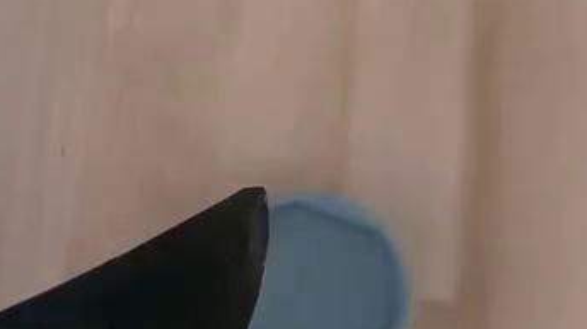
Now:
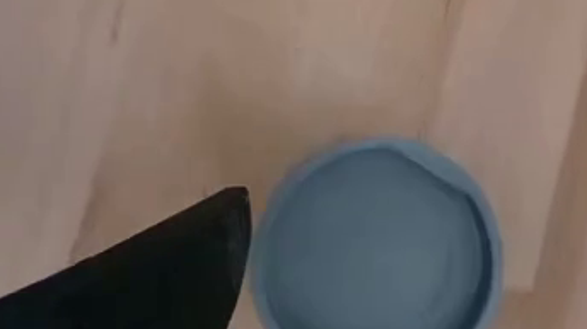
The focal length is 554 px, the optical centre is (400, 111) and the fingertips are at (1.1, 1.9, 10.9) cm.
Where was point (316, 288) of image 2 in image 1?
[259, 328]
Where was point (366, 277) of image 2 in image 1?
[299, 311]
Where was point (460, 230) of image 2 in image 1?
[369, 260]
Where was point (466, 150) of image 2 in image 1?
[377, 193]
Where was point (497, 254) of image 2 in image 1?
[400, 274]
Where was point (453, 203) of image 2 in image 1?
[359, 239]
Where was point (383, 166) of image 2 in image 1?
[298, 219]
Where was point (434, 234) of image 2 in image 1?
[348, 267]
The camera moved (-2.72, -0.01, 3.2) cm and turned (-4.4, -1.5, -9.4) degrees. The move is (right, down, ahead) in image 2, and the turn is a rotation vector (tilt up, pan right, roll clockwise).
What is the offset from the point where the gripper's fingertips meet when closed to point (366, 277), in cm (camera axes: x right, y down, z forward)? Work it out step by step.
Match in image 1: (299, 311)
Lens distortion: small
With the camera's turn undone = (299, 311) rotated by (4.4, 1.5, 9.4) degrees = (289, 246)
Shift in x = 289 − 366 = -77 px
Pixels from centre = 289 − 400 = -111 px
Depth = (focal length × move right − pixels from centre × move ahead) / shift = (554 × (-2.72) − (-111) × 3.2) / (-77) = (-1506.88 − (-355.2)) / (-77) = -1151.68 / (-77) = 15.0 cm
Right of the camera = (x − centre x) × depth / focal length = (366 − 400) × 15.0 / 554 = -0.9 cm
Down from the camera = (y − centre y) × depth / focal length = (277 − 111) × 15.0 / 554 = 4.5 cm
Offset = (right, down, depth) − fingertips = (-0.9, 4.5, 15.0) − (1.1, 1.9, 10.9) = (-2.0, 2.6, 4.1) cm
Would closing now pinch that exact spot? no
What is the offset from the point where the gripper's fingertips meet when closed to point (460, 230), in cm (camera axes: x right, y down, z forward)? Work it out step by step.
Match in image 1: (369, 260)
Lens distortion: small
With the camera's turn undone = (369, 260) rotated by (4.4, 1.5, 9.4) degrees = (364, 209)
Shift in x = 364 − 460 = -96 px
Pixels from centre = 364 − 400 = -36 px
Depth = (focal length × move right − pixels from centre × move ahead) / shift = (554 × (-2.72) − (-36) × 3.2) / (-96) = (-1506.88 − (-115.2)) / (-96) = -1391.68 / (-96) = 14.5 cm
Right of the camera = (x − centre x) × depth / focal length = (460 − 400) × 14.5 / 554 = 1.6 cm
Down from the camera = (y − centre y) × depth / focal length = (230 − 111) × 14.5 / 554 = 3.1 cm
Offset = (right, down, depth) − fingertips = (1.6, 3.1, 14.5) − (1.1, 1.9, 10.9) = (0.5, 1.2, 3.6) cm
Would closing now pinch that exact spot? no
